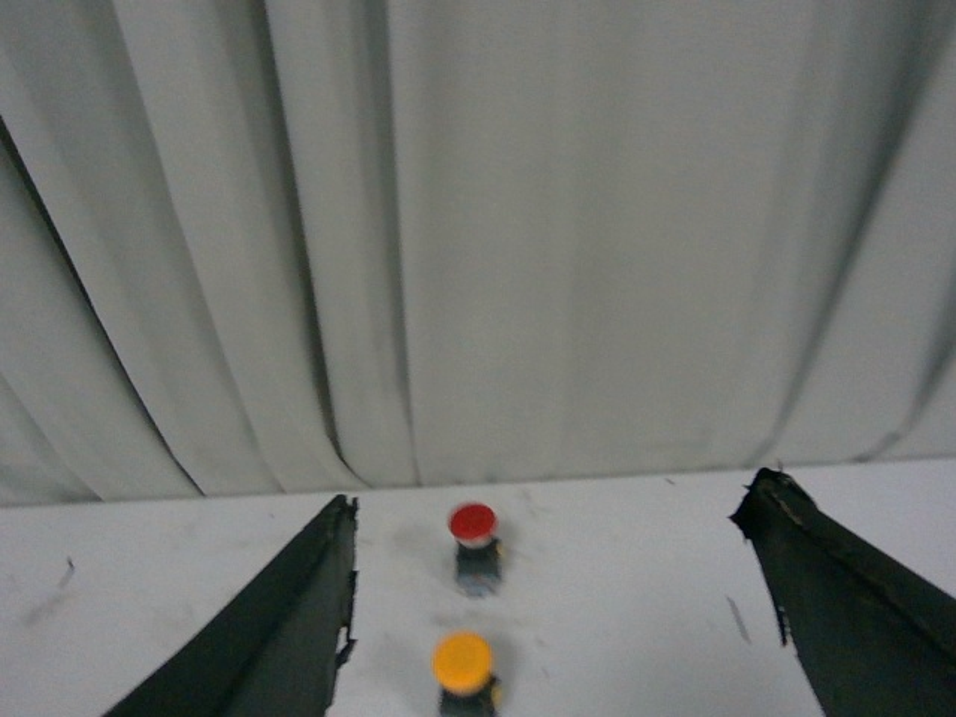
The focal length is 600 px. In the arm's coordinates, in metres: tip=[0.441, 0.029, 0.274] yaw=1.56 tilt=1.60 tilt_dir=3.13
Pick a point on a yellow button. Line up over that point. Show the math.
Yellow button: pixel (465, 668)
Where the gripper would land: below the image
Gap right in the image ≈ -0.036 m
Gap up in the image ≈ 0.157 m
Image right, in the arm's axes = (cos(yaw), sin(yaw)) = (cos(1.56), sin(1.56)) = (0.011, 1.000)
Image up, in the arm's axes = (-sin(yaw), cos(yaw)) = (-1.000, 0.011)
Move = gap right × image right + gap up × image up = -0.036 × (0.011, 1.000) + 0.157 × (-1.000, 0.011) = (-0.157, -0.034) m
Target = tip + move = (0.441, 0.029) + (-0.157, -0.034) = (0.284, -0.005) m
Length of the move = √((-0.157)² + (-0.034)²) = 0.161 m
Lined up before the move (within 0.02 m)? 0.161 ≥ 0.02, so no
